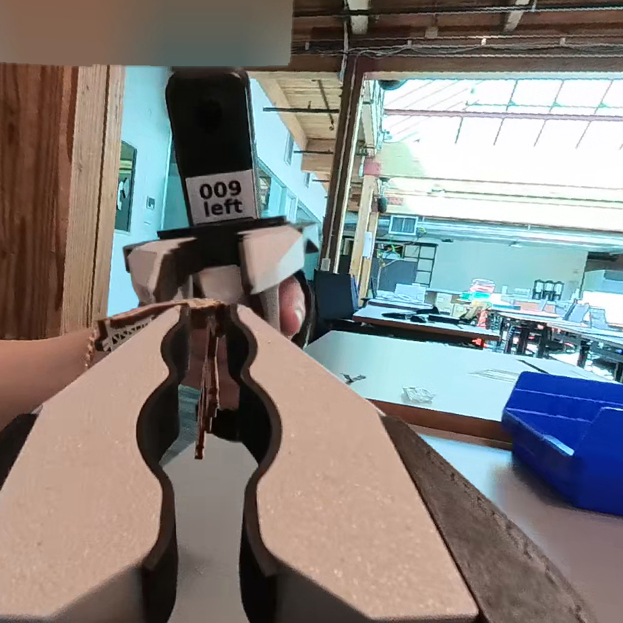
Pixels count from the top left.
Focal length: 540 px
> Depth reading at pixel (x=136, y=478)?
~0.076 meters
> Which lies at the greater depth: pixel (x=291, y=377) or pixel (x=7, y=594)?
pixel (x=291, y=377)
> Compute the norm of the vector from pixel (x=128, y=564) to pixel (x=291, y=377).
~0.048 meters
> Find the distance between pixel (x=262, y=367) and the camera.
~0.106 meters
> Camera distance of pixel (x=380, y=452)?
~0.089 meters
